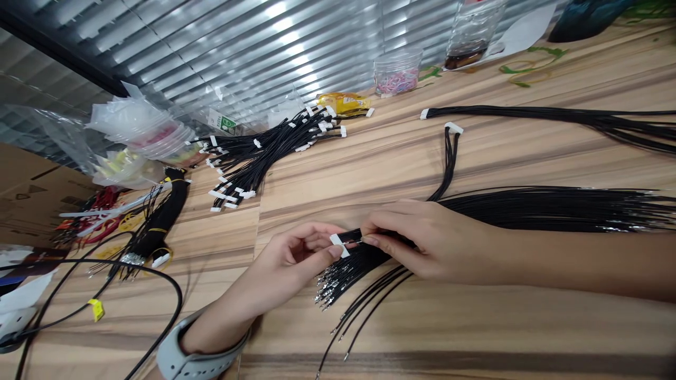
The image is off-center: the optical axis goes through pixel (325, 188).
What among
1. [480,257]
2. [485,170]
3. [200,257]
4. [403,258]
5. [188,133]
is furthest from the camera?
[188,133]

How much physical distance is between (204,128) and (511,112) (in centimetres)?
67.3

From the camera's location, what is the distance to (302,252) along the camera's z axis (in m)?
0.184

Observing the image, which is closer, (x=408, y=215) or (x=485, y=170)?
(x=408, y=215)

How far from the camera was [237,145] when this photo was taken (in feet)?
1.243

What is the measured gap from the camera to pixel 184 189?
0.373 m

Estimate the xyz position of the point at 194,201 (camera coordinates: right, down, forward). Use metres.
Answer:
(-0.268, 0.035, 0.340)

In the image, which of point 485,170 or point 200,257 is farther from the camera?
point 200,257

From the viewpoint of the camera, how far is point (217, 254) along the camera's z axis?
239mm

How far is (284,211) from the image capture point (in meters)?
0.247

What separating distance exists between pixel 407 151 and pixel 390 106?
161 mm

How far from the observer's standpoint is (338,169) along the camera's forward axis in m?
0.261

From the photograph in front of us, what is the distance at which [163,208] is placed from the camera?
34.7 cm

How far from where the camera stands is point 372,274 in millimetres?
161

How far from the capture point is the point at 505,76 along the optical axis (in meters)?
0.269

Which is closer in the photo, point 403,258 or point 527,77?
point 403,258

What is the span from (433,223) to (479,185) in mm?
123

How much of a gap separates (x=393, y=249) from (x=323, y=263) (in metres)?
0.060

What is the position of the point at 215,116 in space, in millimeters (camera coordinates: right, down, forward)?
(-248, -217, 377)

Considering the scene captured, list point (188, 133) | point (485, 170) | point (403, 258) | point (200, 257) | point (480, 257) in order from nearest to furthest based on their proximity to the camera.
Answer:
point (480, 257)
point (403, 258)
point (485, 170)
point (200, 257)
point (188, 133)

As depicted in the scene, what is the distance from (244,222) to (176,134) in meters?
0.331

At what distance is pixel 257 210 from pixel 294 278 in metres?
0.169

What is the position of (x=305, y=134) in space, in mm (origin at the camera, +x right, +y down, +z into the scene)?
(-36, -134, 308)
